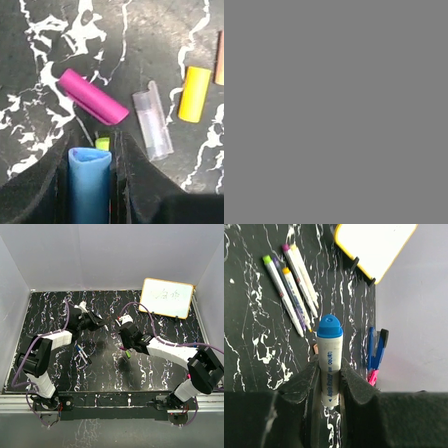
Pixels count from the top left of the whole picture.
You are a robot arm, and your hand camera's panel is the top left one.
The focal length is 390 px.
1. Depth estimate for the yellow cap near x=195, y=94, please.
0.216 metres
2. How wide must the gripper open to fit around the magenta cylindrical cap near x=93, y=97?
0.016 metres
3. Is the short blue plastic cap near x=90, y=200 nearer the camera than the magenta cylindrical cap near x=93, y=97, or is it the reverse?
the short blue plastic cap
4. how long the magenta cylindrical cap near x=93, y=97 in real life
0.041 metres
